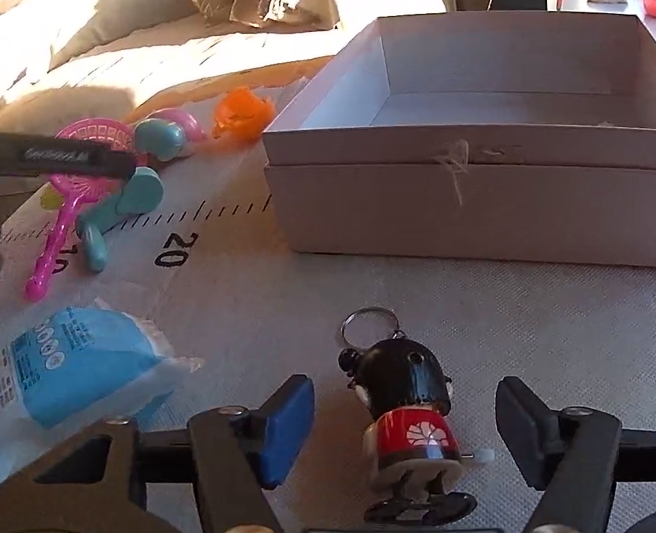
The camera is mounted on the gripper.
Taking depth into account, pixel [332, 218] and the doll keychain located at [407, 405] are 12.3cm apart.
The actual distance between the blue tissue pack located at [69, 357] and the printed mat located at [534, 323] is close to 18.3cm.
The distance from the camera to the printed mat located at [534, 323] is 19.5cm.
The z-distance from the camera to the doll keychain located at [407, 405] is 13.3cm.
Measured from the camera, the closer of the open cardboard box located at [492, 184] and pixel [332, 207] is the open cardboard box located at [492, 184].
